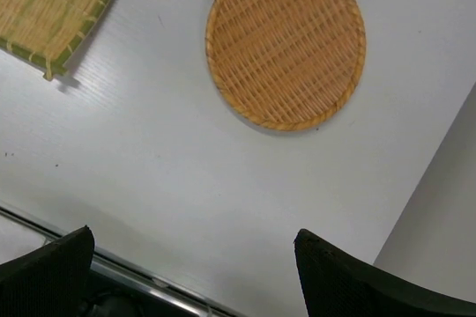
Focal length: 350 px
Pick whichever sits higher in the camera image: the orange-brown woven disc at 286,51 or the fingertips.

In the camera image, the orange-brown woven disc at 286,51 appears higher than the fingertips.

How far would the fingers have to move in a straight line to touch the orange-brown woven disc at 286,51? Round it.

The fingertips are 0.29 m from the orange-brown woven disc at 286,51.

